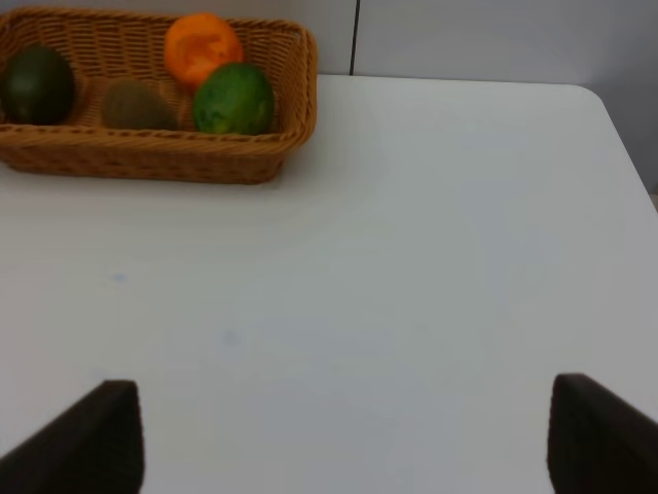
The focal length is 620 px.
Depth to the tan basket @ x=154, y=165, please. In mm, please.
514mm.
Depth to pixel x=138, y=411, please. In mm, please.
114mm.
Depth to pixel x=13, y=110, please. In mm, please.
537mm.
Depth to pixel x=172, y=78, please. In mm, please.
626mm.
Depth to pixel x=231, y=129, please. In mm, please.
516mm.
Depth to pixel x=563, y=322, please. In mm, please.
464mm.
